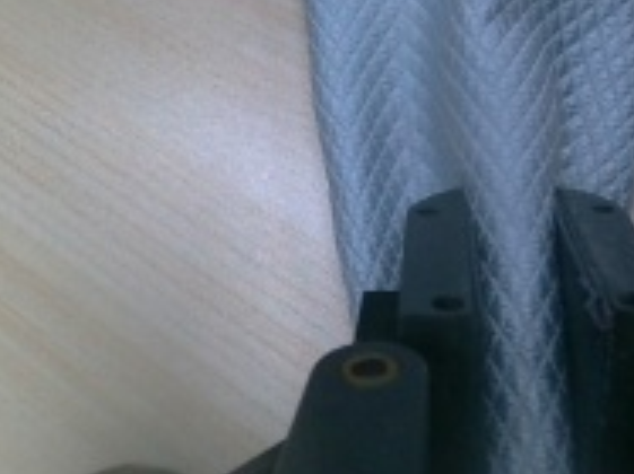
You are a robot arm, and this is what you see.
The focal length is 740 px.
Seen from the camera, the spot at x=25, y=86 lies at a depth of 14.7 cm.
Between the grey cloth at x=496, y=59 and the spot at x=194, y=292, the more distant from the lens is the spot at x=194, y=292.
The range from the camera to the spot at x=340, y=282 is 11.6 cm.
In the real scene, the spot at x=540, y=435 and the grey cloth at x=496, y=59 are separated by 4.9 cm, point to point.
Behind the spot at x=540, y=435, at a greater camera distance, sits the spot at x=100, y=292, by 4.7 cm.
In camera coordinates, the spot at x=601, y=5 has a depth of 10.1 cm.
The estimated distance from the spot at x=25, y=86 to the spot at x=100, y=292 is 4.6 cm.
